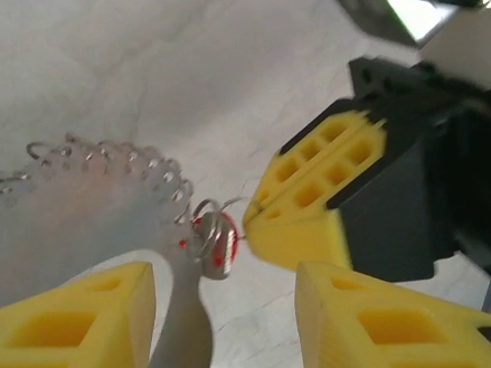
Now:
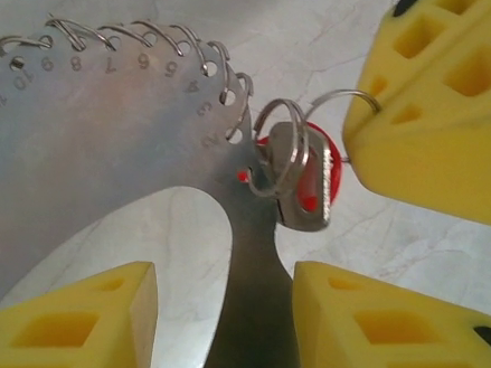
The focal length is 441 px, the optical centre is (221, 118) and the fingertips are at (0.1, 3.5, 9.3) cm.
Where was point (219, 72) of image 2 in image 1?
[174, 179]
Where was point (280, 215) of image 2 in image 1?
[202, 270]
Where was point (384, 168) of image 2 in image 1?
[261, 242]
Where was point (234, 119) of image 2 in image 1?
[181, 209]
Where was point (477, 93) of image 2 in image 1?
[305, 206]
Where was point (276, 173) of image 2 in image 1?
[202, 243]
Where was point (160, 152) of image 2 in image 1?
[132, 226]
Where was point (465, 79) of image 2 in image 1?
[304, 197]
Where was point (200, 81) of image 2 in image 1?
[162, 184]
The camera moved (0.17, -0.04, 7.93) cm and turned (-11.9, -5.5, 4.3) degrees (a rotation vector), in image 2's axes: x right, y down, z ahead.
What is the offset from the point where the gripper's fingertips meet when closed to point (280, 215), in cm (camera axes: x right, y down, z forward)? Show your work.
Same point in image 1: (202, 270)
Lens distortion: small
With the camera's turn undone = (202, 270) rotated by (11.9, 5.5, -4.3) degrees = (252, 173)
Parallax in y = 173 − 215 = -42 px
Pixels from centre = 173 − 118 = 55 px
Depth = (focal length × move down − pixels from centre × move ahead) ÷ parallax = (441 × (-0.04) − 55 × 7.93) ÷ (-42) = (-17.64 − 436.15) ÷ (-42) = -453.79 ÷ (-42) = 10.8 cm
Right of the camera = (x − centre x) × depth ÷ focal length = (280 − 221) × 10.8 ÷ 441 = 1.4 cm
Down from the camera = (y − centre y) × depth ÷ focal length = (215 − 118) × 10.8 ÷ 441 = 2.4 cm
From the fingertips = (right, down, depth) − fingertips = (1.4, 2.4, 10.8) − (0.1, 3.5, 9.3) = (1.3, -1.1, 1.5) cm
Between the fingers? no
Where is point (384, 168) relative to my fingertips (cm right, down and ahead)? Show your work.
Same point in image 1: (261, 242)
Lens distortion: small
With the camera's turn undone = (261, 242) rotated by (11.9, 5.5, -4.3) degrees = (308, 144)
Parallax in x = 308 − 384 = -76 px
Pixels from centre = 308 − 221 = 87 px
Depth = (focal length × move right − pixels from centre × move ahead) ÷ parallax = (441 × 0.17 − 87 × 7.93) ÷ (-76) = (74.97 − 689.91) ÷ (-76) = -614.94 ÷ (-76) = 8.1 cm
Right of the camera = (x − centre x) × depth ÷ focal length = (384 − 221) × 8.1 ÷ 441 = 3.0 cm
Down from the camera = (y − centre y) × depth ÷ focal length = (168 − 118) × 8.1 ÷ 441 = 0.9 cm
From the fingertips = (right, down, depth) − fingertips = (3.0, 0.9, 8.1) − (0.1, 3.5, 9.3) = (2.9, -2.6, -1.2) cm
Between the fingers? no
